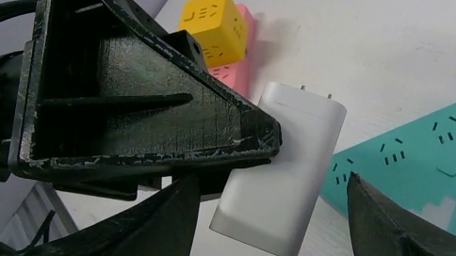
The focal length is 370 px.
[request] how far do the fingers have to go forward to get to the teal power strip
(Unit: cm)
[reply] 7.1
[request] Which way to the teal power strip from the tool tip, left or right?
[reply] right
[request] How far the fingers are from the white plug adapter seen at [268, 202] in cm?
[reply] 2.8
